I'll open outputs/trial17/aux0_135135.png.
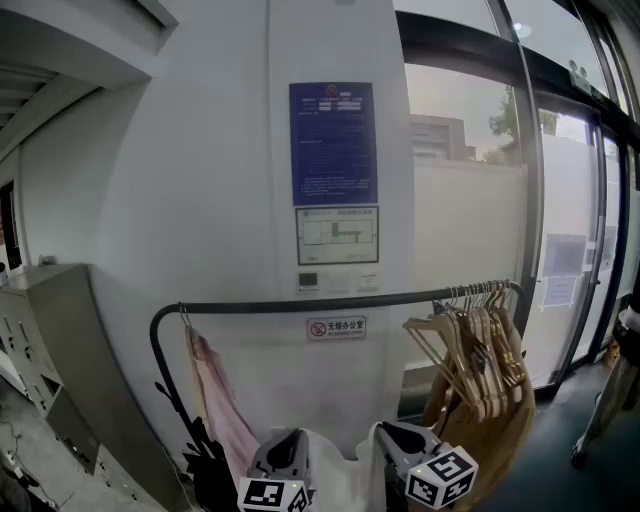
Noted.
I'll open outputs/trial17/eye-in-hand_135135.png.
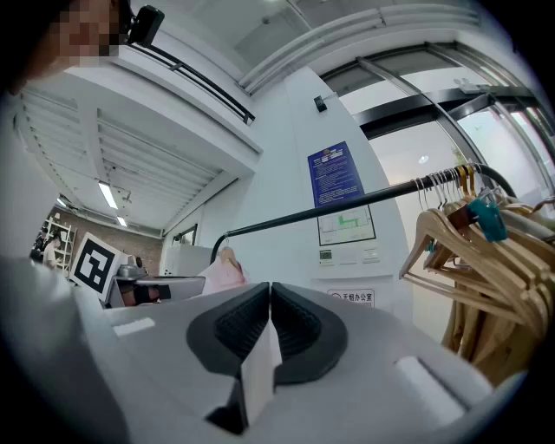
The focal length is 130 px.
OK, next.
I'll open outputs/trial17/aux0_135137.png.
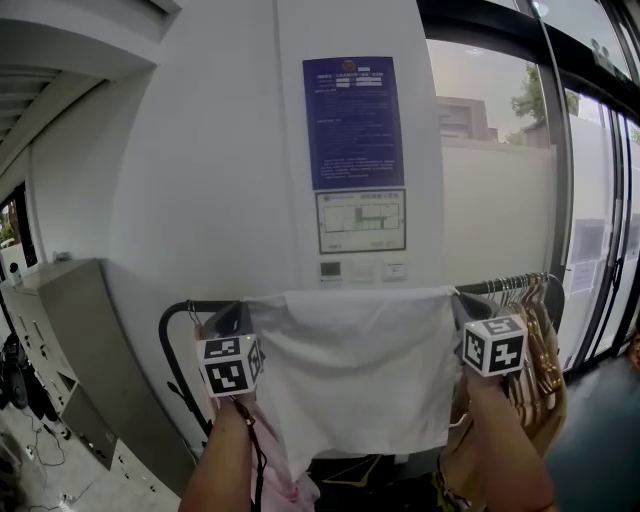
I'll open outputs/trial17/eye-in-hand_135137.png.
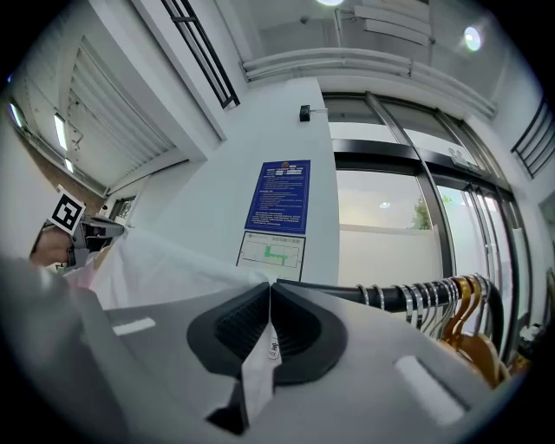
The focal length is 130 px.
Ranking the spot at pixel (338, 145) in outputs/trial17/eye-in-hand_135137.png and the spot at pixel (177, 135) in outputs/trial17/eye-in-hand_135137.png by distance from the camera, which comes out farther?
spot at pixel (338, 145) in outputs/trial17/eye-in-hand_135137.png
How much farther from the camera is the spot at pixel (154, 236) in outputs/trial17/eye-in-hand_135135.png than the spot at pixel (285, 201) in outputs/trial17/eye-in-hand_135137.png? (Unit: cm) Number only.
367.2
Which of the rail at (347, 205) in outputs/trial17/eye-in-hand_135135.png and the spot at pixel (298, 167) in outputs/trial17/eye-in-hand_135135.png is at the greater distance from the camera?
spot at pixel (298, 167) in outputs/trial17/eye-in-hand_135135.png
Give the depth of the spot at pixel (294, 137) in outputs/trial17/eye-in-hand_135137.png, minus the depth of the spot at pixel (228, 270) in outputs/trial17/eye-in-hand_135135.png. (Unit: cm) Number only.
34.3
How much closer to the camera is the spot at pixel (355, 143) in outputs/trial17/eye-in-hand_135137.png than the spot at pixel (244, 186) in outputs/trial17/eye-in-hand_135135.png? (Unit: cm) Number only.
40.1
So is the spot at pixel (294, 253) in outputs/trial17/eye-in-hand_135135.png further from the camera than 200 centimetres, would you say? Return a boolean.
False
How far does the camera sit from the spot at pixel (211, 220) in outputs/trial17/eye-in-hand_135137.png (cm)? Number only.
72.7
